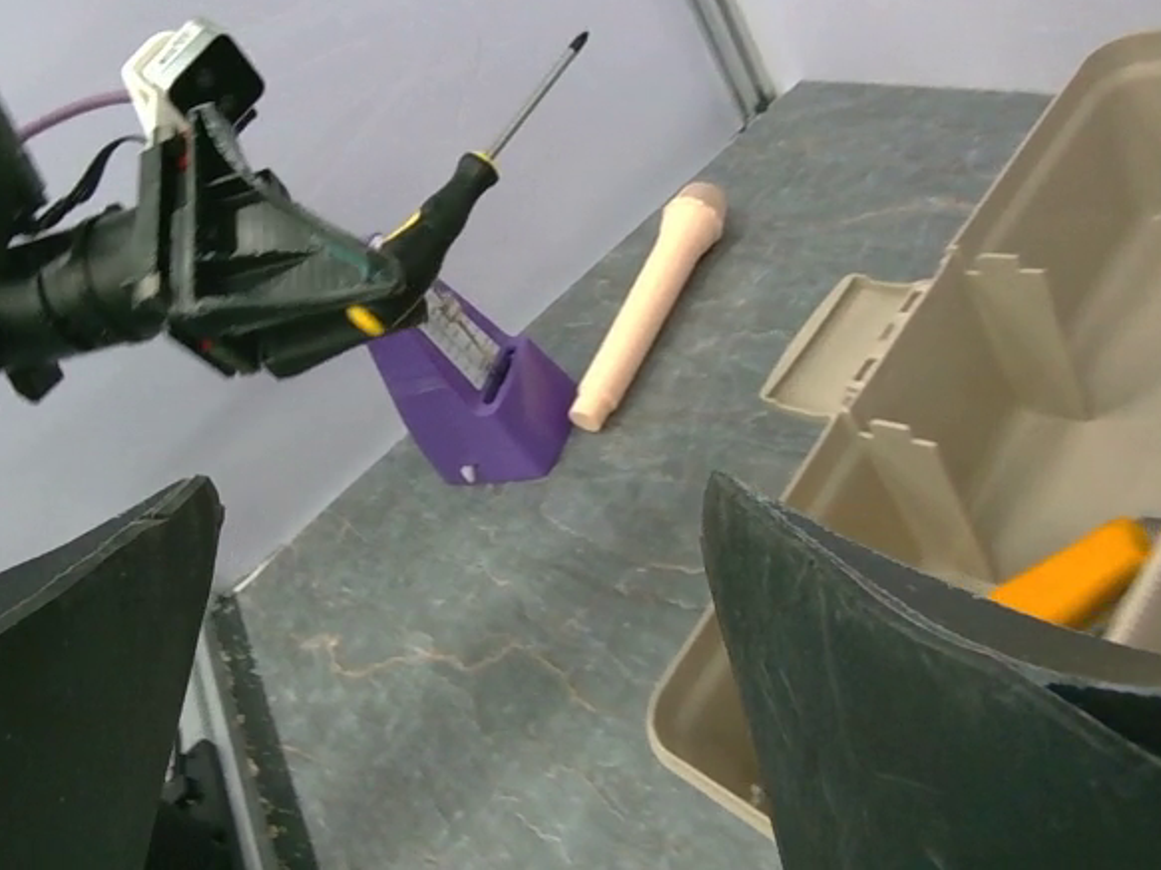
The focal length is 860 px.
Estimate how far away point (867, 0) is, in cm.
67.2
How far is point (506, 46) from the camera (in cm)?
75.2
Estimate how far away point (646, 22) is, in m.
0.80
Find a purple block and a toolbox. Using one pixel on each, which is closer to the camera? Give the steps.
Purple block: pixel (490, 433), depth ≈ 60.9 cm
Toolbox: pixel (1058, 391), depth ≈ 41.2 cm
Depths: 41.2 < 60.9
Closer: toolbox
